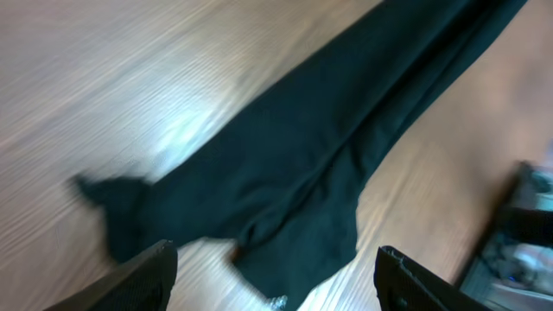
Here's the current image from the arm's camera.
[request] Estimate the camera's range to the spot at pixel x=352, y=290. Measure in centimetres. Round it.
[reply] 41 cm.
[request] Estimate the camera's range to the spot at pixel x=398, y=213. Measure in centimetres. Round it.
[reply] 46 cm.
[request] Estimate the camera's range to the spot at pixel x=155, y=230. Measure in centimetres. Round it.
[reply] 29 cm.
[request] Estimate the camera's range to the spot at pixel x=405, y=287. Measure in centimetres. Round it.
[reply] 8 cm.
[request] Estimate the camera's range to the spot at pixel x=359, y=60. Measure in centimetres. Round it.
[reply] 43 cm.
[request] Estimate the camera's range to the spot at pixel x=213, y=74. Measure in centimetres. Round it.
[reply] 36 cm.
